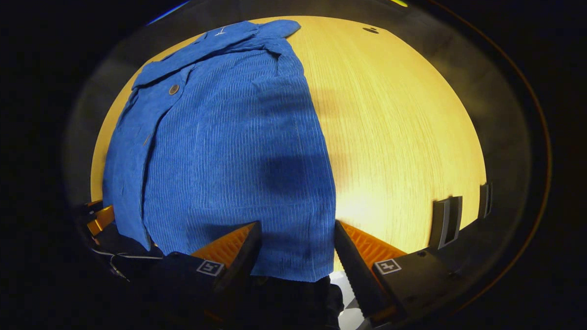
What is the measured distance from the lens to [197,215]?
132 millimetres

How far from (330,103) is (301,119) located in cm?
5.0

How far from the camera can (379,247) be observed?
0.090 m

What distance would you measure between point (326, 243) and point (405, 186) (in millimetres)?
115

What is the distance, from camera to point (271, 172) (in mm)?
146

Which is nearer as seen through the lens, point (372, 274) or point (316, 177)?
point (372, 274)

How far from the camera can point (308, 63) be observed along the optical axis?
19.5 cm

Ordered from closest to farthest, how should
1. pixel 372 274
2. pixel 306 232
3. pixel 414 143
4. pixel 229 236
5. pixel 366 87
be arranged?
pixel 372 274, pixel 229 236, pixel 306 232, pixel 414 143, pixel 366 87

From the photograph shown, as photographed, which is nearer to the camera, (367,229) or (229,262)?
(229,262)

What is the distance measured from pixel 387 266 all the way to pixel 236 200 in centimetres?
13.8

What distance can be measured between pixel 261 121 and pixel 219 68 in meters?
0.148

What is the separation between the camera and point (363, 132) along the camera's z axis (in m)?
0.163

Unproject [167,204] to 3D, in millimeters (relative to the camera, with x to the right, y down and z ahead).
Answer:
(-143, 49, 129)

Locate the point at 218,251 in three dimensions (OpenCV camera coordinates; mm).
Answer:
(-55, 71, 87)

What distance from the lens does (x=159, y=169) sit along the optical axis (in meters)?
0.134

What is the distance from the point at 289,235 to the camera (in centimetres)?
13.3

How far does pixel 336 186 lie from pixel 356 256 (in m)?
0.080

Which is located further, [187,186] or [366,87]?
[366,87]

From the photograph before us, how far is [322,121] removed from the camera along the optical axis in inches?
6.53

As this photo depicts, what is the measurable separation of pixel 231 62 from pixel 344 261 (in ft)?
1.066

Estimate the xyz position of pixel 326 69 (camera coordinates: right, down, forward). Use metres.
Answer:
(0.051, -0.164, 0.191)

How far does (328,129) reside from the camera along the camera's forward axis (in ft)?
0.536

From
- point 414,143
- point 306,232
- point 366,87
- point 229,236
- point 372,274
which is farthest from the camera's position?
point 366,87
